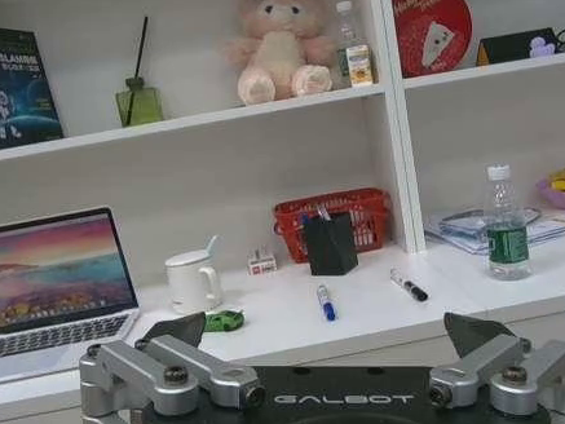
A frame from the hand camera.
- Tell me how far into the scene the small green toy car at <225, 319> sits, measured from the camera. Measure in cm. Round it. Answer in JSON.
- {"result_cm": 79}
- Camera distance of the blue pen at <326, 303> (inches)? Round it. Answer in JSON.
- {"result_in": 31}
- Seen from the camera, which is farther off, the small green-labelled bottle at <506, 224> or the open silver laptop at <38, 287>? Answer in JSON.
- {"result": "open silver laptop"}
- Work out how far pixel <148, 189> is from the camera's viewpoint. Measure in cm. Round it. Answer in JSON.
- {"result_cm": 122}
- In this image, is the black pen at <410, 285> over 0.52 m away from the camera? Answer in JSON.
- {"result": true}
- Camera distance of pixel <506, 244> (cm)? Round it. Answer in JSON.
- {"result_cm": 76}
